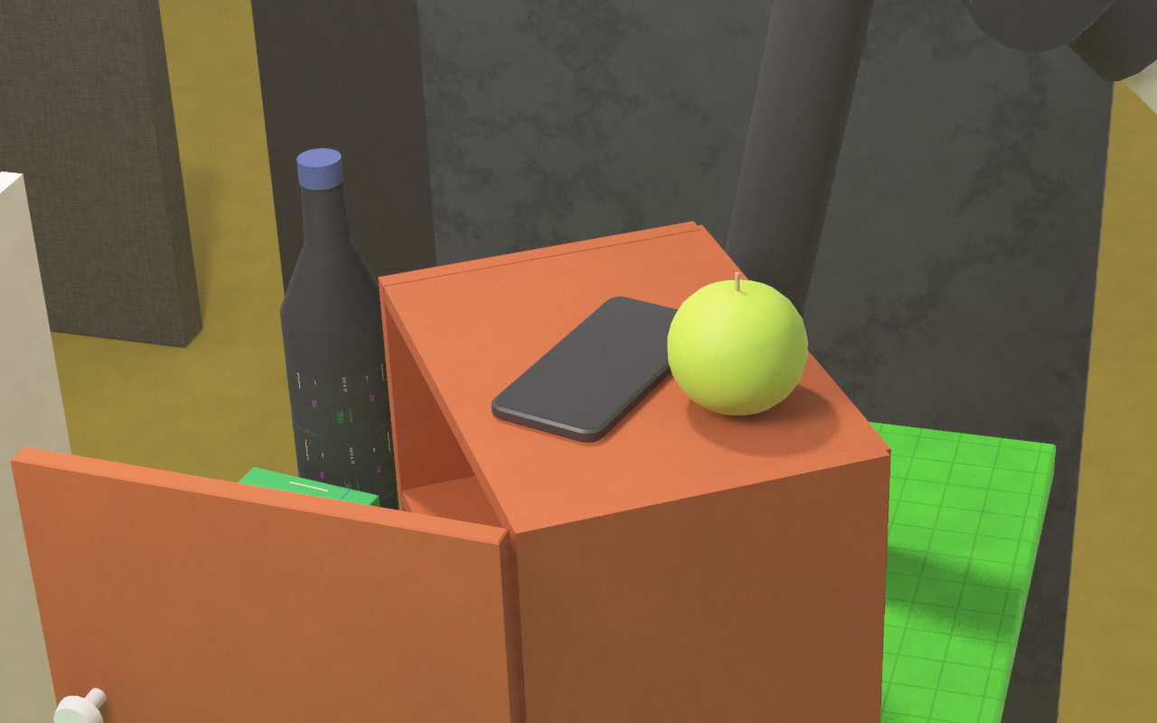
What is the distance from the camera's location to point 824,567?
3.934ft

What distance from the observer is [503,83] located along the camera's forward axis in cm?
191.1

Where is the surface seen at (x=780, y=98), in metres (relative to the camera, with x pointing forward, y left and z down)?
(1.432, -0.128, -0.166)

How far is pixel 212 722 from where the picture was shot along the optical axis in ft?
4.11

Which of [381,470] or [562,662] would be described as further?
[381,470]

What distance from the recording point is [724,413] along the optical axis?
1.20 metres

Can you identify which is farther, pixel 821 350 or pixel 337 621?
pixel 821 350

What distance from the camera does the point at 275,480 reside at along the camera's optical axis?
1607mm

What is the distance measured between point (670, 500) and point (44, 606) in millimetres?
363

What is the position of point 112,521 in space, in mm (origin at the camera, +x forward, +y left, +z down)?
(1203, 247, 85)

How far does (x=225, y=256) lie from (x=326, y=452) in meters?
2.17

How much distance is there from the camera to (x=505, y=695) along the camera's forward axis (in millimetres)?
1169

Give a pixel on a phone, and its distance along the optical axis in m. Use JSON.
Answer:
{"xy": [593, 372], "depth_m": 1.246}

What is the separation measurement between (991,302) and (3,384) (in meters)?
0.84

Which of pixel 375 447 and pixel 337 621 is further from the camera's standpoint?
pixel 375 447

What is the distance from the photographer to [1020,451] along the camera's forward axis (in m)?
1.74

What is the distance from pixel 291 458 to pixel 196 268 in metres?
0.63

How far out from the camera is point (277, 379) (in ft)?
11.06
